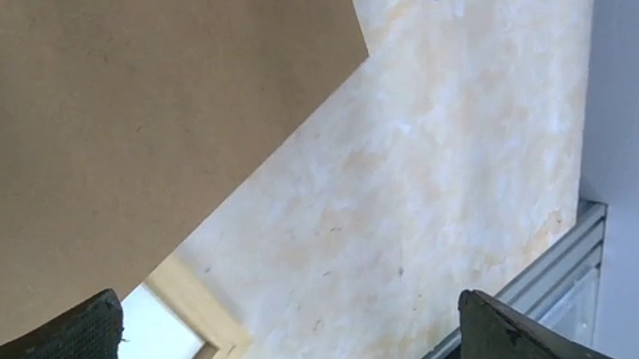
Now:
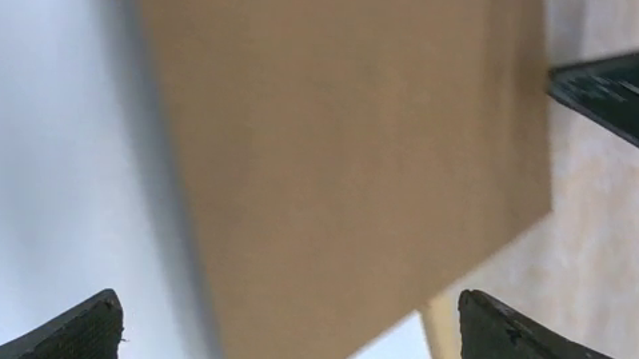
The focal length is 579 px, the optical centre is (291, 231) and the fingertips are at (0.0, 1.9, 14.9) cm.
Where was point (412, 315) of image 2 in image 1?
[144, 295]
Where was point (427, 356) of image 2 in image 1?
[189, 332]
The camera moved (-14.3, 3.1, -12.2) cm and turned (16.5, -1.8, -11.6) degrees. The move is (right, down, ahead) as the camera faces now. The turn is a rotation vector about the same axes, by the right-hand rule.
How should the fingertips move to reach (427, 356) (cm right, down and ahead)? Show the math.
Match in image 1: (189, 332)
Lens distortion: small
Without the rotation = (189, 332) rotated by (-16.5, 1.8, 11.6) degrees = (161, 492)
Disparity in x = 161 - 427 = -266 px
Pixels from centre = 161 - 291 = -130 px
Depth = (focal length × move right - pixels from centre × move ahead) / disparity = (579 × (-14.3) - (-130) × (-12.2)) / (-266) = (-8279.7 - 1586) / (-266) = -9865.7 / (-266) = 37.1 cm
Right of the camera = (x - centre x) × depth / focal length = (427 - 291) × 37.1 / 579 = 8.7 cm
Down from the camera = (y - centre y) × depth / focal length = (356 - 231) × 37.1 / 579 = 8.0 cm
From the fingertips = (right, down, depth) - fingertips = (8.7, 8.0, 37.1) - (0.0, 1.9, 14.9) = (8.7, 6.1, 22.2) cm
Between the fingers? no
